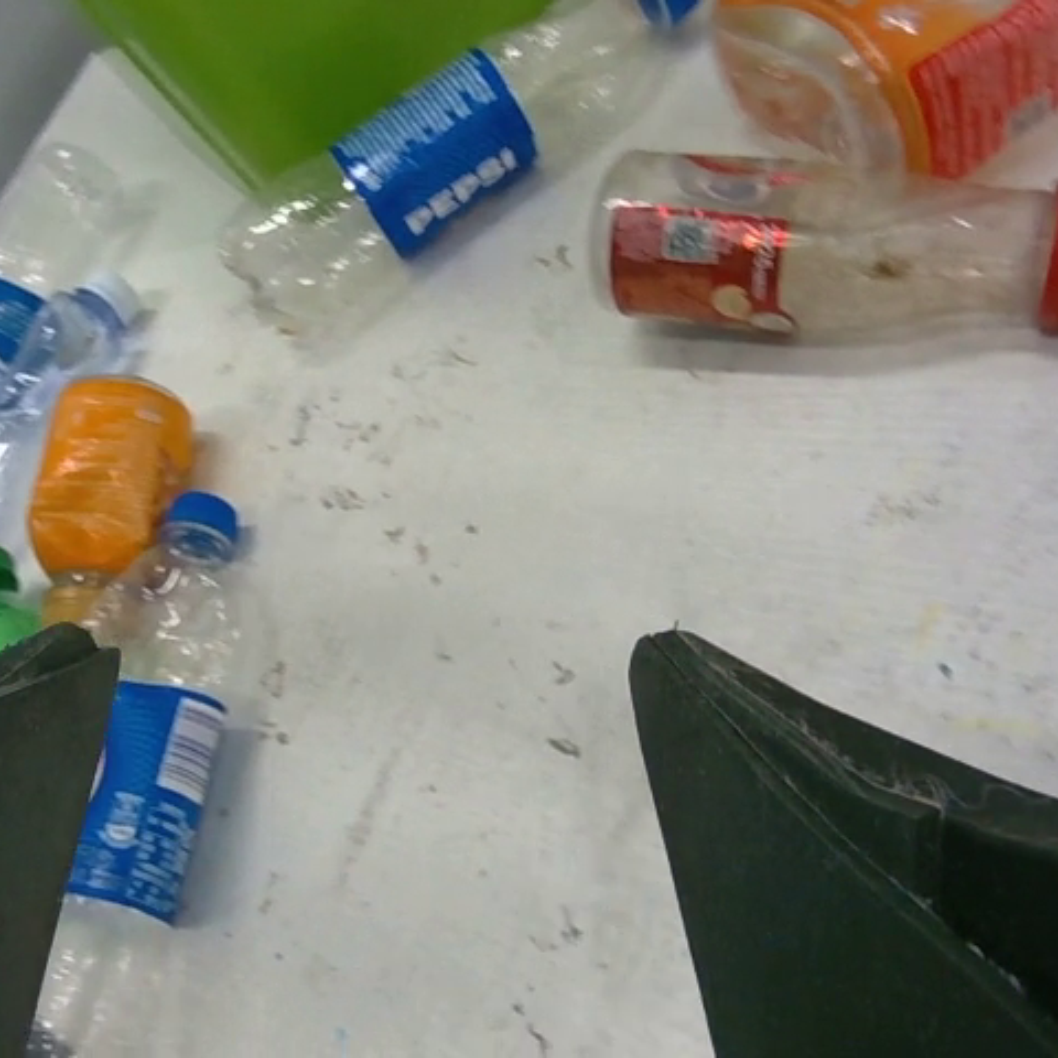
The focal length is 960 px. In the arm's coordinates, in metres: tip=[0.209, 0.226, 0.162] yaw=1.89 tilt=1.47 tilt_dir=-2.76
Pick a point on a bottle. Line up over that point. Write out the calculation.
Bottle: pixel (534, 98)
Going straight down, the gripper lands at: (670, 865)
Offset right in the picture ≈ 0.003 m
Offset up in the picture ≈ 0.309 m
Picture right, in the arm's axes = (cos(yaw), sin(yaw)) = (cos(1.89), sin(1.89)) = (-0.314, 0.949)
Picture up, in the arm's axes = (-sin(yaw), cos(yaw)) = (-0.949, -0.314)
Move = offset right * picture right + offset up * picture up = 0.003 * (-0.314, 0.949) + 0.309 * (-0.949, -0.314) = (-0.294, -0.094) m
Target = tip + move = (0.209, 0.226) + (-0.294, -0.094) = (-0.085, 0.132) m
Length of the move = sqrt((-0.294)^2 + (-0.094)^2) = 0.309 m
Lined up before the move (within 0.02 m)? 0.309 >= 0.02, so no
